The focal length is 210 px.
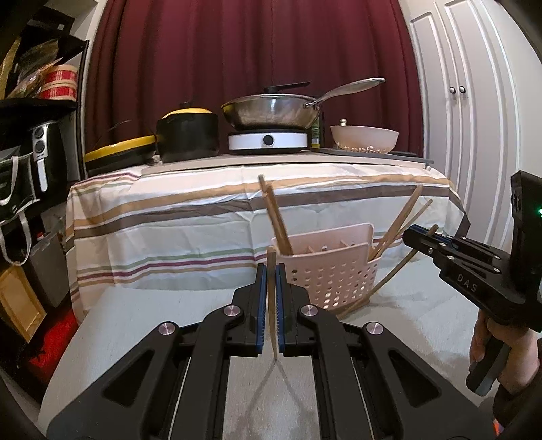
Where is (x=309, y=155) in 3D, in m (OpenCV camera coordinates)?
(0.103, -0.167, 0.533)

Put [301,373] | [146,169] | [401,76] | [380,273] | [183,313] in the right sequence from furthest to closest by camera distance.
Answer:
1. [401,76]
2. [146,169]
3. [380,273]
4. [183,313]
5. [301,373]

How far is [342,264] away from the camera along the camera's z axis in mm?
290

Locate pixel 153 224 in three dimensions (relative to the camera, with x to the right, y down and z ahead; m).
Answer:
(-0.291, 0.016, 0.460)

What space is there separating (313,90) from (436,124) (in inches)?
27.53

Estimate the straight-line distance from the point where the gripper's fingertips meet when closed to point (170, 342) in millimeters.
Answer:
83

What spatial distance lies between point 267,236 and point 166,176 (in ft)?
0.972

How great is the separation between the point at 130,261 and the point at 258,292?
0.533m

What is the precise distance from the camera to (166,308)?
351 millimetres

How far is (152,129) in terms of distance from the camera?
2.677 feet

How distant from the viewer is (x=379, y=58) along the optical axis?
0.752 m

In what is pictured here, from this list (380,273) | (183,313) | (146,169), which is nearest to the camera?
(183,313)

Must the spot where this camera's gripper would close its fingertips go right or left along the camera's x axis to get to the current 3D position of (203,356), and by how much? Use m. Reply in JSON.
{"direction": "left", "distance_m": 0.020}

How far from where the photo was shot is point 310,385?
21.1 cm

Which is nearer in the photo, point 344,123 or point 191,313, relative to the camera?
point 191,313

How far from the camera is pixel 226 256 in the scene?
0.502m

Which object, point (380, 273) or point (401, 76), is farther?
point (401, 76)

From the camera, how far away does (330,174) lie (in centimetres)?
47.8

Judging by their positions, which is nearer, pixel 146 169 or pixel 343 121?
pixel 146 169

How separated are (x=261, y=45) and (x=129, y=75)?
0.680 metres

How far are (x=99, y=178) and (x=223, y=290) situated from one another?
0.523 metres

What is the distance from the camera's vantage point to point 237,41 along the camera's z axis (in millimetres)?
731

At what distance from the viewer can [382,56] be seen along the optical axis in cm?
72.5

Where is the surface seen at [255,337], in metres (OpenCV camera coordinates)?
(-0.006, 0.042, 0.065)

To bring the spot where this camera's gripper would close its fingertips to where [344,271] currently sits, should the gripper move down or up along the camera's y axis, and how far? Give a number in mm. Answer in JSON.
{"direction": "down", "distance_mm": 46}

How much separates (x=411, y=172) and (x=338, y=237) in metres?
0.355

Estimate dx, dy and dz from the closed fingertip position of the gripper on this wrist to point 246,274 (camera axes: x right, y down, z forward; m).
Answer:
(-0.063, 0.110, 0.392)
